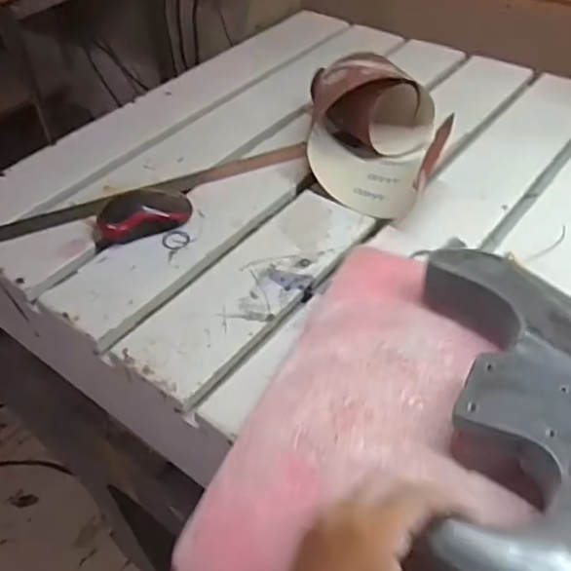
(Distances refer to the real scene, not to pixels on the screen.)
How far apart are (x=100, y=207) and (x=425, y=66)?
0.499 m

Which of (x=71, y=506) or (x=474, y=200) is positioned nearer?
(x=474, y=200)

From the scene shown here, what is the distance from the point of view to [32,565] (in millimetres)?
1194

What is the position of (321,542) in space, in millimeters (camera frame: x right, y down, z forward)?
(19, 136, 320)

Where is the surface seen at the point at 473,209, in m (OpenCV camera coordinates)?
(0.195, -0.079, 0.632)

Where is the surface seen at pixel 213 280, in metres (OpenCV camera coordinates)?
(-0.067, -0.005, 0.572)

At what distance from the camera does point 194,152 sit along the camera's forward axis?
2.379 ft

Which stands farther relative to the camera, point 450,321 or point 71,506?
point 71,506

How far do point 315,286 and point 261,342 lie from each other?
3.12 inches

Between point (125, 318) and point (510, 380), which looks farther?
point (125, 318)

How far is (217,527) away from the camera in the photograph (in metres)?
0.398

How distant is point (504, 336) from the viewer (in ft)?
1.531

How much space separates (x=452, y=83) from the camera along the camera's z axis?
81.6 centimetres

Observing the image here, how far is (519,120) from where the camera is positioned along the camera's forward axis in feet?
2.508

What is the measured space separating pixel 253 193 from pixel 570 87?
18.52 inches

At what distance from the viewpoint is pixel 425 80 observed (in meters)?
0.815

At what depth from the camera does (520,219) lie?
61.9 centimetres

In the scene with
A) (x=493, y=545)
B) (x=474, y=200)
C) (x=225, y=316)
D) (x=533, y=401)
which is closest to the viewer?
(x=493, y=545)

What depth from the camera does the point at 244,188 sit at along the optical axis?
67.0cm

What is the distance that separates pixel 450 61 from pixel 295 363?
58.7 cm

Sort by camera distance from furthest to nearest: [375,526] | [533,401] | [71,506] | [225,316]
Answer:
1. [71,506]
2. [225,316]
3. [533,401]
4. [375,526]

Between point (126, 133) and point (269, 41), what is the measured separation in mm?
280

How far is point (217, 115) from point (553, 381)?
0.536 meters
